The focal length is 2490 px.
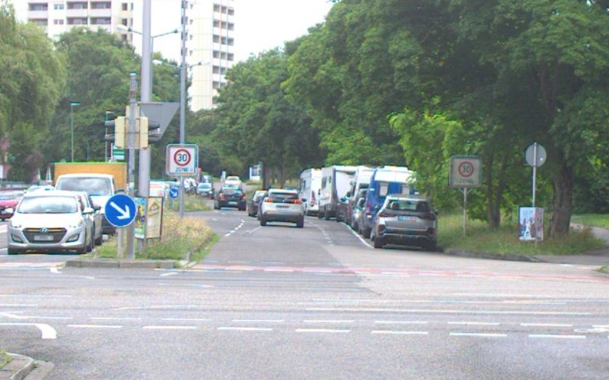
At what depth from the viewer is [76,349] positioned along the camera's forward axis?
20.2m

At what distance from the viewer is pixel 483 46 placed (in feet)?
227

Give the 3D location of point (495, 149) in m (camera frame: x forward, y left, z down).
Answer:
(77.58, -5.90, -1.25)

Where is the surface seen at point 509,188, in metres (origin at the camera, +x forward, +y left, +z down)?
(79.55, -6.51, -0.05)

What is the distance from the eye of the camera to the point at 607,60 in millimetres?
63887

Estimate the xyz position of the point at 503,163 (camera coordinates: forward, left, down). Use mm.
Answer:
(76792, -6113, -795)

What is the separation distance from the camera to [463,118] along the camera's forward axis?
80.1m

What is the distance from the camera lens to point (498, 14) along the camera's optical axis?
65.9 metres

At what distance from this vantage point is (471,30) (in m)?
72.9

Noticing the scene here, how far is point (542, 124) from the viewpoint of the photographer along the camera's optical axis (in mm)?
68614

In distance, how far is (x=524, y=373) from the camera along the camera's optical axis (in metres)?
18.5

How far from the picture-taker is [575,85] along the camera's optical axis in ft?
226
